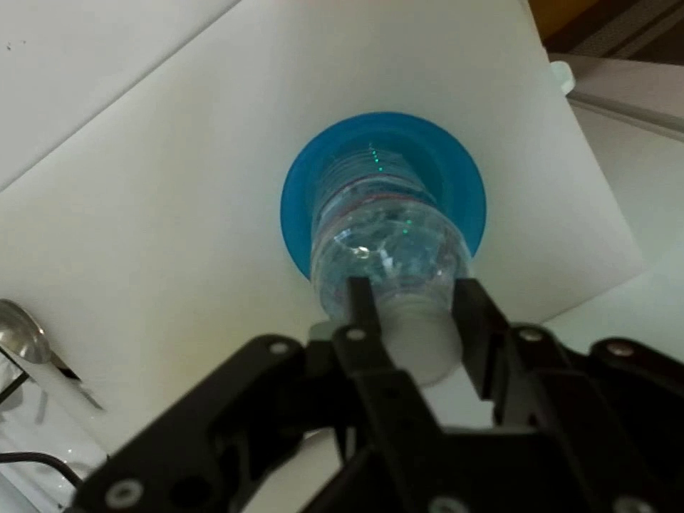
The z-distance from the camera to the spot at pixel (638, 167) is 0.489 metres.
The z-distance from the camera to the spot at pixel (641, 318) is 0.360 metres.
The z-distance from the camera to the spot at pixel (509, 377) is 0.121 metres.
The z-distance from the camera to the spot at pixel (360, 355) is 0.118 metres.
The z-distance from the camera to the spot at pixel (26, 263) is 0.375 metres.
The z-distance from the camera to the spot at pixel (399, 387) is 0.099 metres.
